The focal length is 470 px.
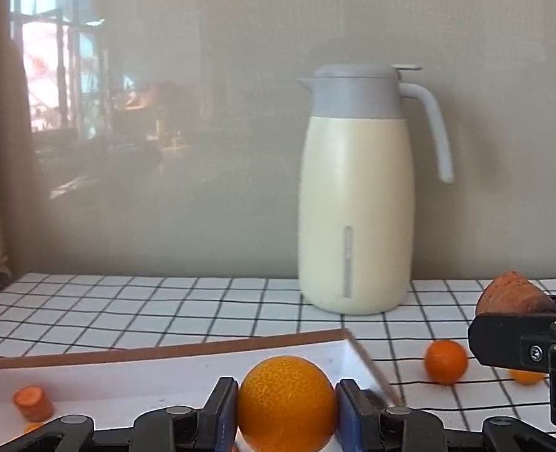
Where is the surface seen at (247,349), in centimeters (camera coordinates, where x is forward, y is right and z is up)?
(39.0, -2.6, -10.3)

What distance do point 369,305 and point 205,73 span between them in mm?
372

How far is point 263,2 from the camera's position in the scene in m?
0.590

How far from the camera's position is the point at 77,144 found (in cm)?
66.4

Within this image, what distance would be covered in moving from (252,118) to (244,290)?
0.228 meters

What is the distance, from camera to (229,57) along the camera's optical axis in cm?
61.4

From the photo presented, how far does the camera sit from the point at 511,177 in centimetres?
61.1

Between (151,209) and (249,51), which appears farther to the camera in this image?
(151,209)

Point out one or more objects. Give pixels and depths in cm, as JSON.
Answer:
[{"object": "table", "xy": [174, 310], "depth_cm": 55.3}, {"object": "small carrot chunk", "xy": [33, 402], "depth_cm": 32.9}, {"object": "cream jug", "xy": [357, 191], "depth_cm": 49.5}, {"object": "small orange fruit", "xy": [446, 362], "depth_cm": 38.0}, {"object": "tray", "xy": [167, 353], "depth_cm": 37.8}]

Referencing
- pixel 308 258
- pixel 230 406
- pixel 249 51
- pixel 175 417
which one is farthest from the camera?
pixel 249 51

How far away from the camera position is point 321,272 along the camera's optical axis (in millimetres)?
529

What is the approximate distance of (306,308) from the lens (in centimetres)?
55.1

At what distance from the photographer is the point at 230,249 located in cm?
67.9

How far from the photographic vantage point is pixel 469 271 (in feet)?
2.127

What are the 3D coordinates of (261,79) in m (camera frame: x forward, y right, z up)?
(0.617, -0.022, 0.196)

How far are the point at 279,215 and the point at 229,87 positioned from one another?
0.619 feet

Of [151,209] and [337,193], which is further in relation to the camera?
[151,209]
